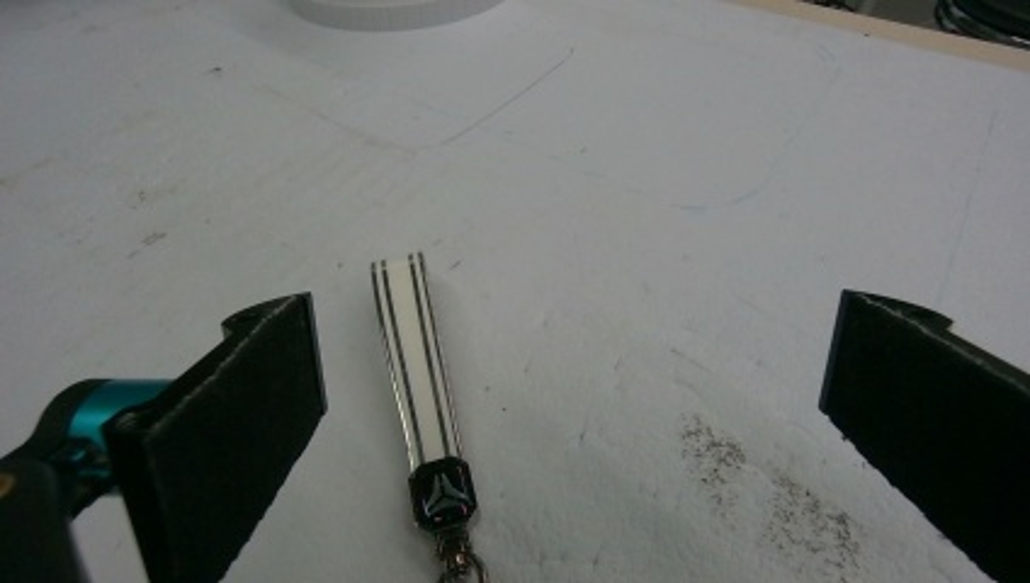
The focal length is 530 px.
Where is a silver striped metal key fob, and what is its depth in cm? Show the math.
Pixel: (440, 487)
Edges: (402, 425), (453, 416)
Size in the image = sqrt((453 - 402)**2 + (425 - 416)**2) = 52 px
Real size ~ 1.4 cm
Depth = focal length * real size / size in the image = 530 * 1.4 / 52 = 14.3 cm
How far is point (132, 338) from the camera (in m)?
0.18
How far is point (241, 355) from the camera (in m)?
0.07
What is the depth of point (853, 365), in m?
0.09
